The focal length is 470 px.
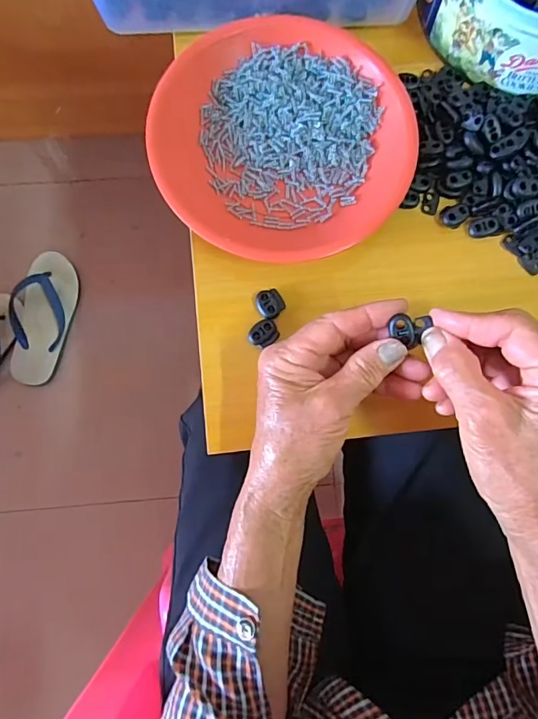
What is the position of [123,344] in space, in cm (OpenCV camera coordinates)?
(-26.4, -2.8, 85.5)

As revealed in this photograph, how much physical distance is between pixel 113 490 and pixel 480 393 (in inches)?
29.00

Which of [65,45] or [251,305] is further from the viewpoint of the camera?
[65,45]

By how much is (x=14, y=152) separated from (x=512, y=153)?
2.911 ft

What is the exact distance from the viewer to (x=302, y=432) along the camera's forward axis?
274mm

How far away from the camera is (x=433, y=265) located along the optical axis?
0.37 m

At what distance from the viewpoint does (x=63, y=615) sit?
78.7 centimetres

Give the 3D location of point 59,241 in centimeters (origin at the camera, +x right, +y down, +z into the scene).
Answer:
(-38.4, -21.7, 86.9)

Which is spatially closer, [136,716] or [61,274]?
[136,716]

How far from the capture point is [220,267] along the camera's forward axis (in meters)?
0.36

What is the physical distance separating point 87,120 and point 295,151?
616 millimetres

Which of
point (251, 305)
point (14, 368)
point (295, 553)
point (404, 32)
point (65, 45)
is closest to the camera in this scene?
point (295, 553)

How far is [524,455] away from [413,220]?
0.668 feet

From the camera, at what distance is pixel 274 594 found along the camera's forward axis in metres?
0.30

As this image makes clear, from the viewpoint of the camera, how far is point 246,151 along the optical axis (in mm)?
366

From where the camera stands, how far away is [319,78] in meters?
0.37

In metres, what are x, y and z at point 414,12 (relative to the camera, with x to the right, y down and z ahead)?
(0.121, -0.289, 0.393)

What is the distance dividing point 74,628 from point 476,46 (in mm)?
947

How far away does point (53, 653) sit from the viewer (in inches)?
30.65

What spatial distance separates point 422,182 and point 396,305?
138 millimetres

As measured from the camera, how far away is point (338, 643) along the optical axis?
1.459 ft

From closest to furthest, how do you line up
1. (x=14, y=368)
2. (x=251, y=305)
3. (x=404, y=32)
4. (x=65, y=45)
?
(x=251, y=305), (x=404, y=32), (x=65, y=45), (x=14, y=368)
